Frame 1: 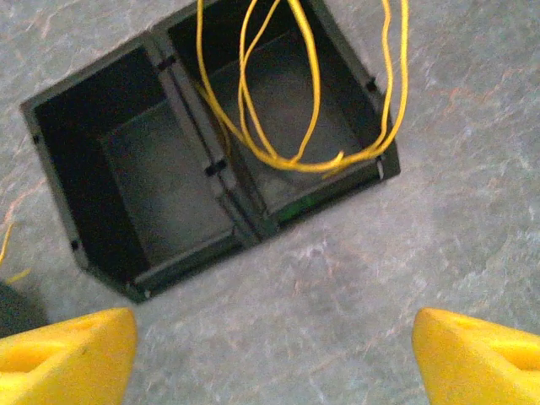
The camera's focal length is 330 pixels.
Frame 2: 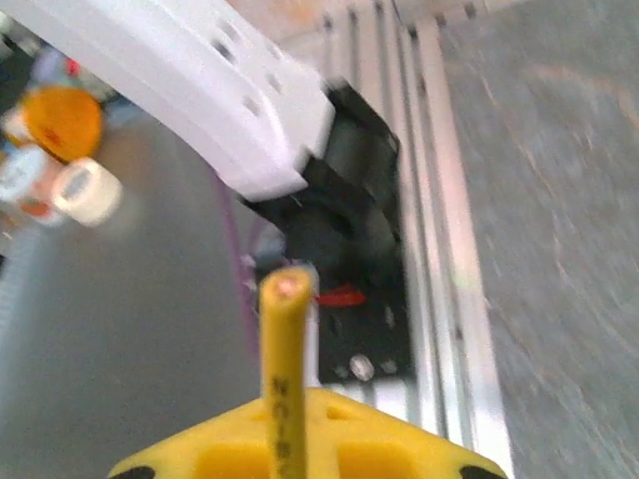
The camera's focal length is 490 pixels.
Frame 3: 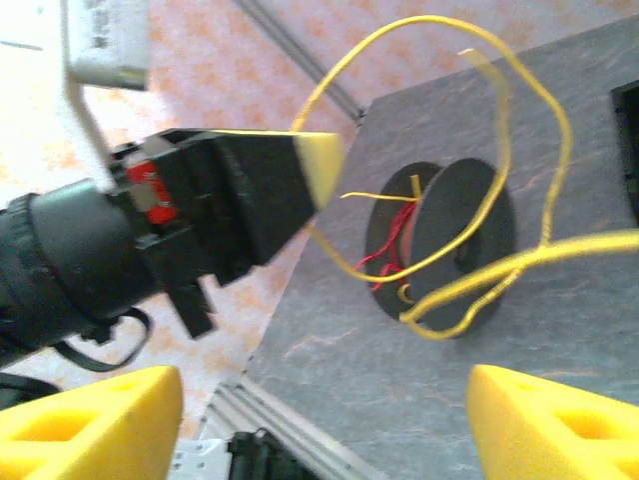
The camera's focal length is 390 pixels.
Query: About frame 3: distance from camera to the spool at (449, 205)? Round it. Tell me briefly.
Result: About 0.40 m.
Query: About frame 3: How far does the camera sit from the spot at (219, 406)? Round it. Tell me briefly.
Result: The depth is 0.78 m.
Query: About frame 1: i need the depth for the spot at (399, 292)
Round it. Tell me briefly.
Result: Maybe 0.27 m.
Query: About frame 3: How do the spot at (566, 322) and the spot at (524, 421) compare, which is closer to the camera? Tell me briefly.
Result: The spot at (524, 421) is closer to the camera.
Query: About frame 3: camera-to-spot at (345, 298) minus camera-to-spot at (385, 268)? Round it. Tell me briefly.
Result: The gap is 0.25 m.
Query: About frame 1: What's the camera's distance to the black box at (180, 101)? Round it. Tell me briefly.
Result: The depth is 0.24 m.
